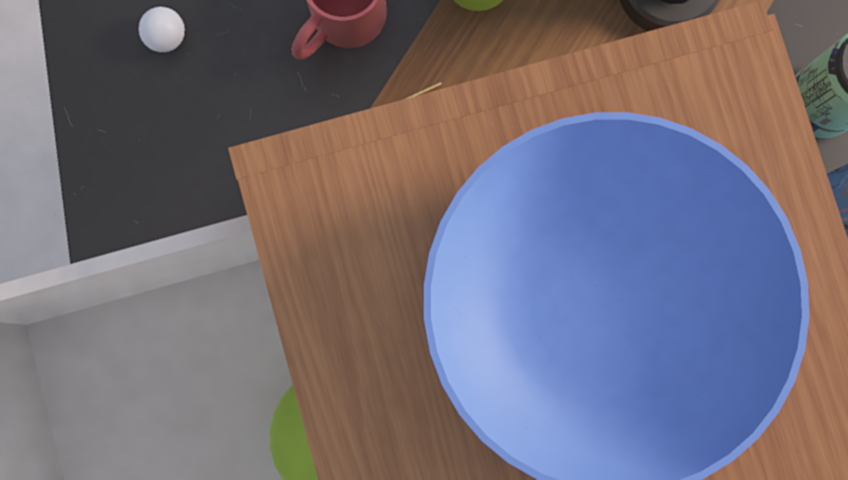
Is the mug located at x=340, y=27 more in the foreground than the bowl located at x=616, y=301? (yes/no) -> no
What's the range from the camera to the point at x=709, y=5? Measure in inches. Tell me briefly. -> Looks like 40.3 inches.
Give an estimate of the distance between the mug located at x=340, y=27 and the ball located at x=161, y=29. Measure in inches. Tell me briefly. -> Looks like 6.4 inches.
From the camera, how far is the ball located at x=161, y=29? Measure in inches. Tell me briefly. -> Estimated at 40.1 inches.
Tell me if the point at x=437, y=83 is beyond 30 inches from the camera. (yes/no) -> yes
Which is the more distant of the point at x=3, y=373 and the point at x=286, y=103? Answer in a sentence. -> The point at x=286, y=103 is more distant.
